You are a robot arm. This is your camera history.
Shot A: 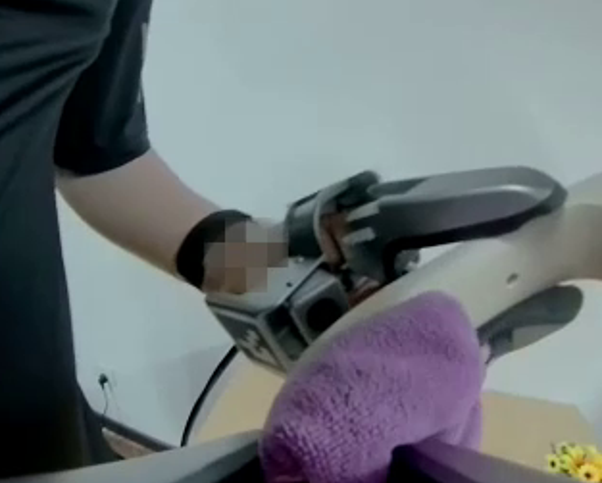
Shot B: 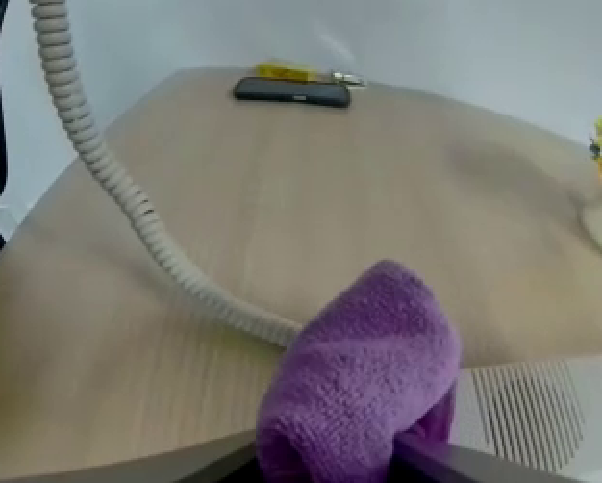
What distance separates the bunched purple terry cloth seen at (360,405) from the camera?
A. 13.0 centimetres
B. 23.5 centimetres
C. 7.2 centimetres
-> C
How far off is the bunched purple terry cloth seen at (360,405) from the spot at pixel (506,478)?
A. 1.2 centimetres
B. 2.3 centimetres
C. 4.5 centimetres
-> C
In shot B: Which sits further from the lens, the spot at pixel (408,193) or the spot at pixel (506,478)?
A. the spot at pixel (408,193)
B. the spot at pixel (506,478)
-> A
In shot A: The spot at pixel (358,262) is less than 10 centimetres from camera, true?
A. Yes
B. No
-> B
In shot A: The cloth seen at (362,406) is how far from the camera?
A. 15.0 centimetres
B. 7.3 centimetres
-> B
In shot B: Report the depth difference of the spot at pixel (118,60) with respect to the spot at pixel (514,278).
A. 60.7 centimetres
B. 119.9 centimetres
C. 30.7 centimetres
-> C
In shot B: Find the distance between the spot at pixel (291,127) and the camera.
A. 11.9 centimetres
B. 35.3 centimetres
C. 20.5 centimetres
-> B
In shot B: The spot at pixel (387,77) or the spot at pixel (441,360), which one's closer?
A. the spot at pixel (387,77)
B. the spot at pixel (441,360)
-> B
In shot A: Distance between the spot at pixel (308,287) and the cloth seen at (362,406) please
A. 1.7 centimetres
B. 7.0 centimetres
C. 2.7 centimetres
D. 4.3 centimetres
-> B
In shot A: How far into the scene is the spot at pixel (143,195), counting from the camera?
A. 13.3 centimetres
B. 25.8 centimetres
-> B
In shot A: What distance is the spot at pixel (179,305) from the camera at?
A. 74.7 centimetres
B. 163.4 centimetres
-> A
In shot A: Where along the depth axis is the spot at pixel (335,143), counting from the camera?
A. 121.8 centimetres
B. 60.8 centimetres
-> B
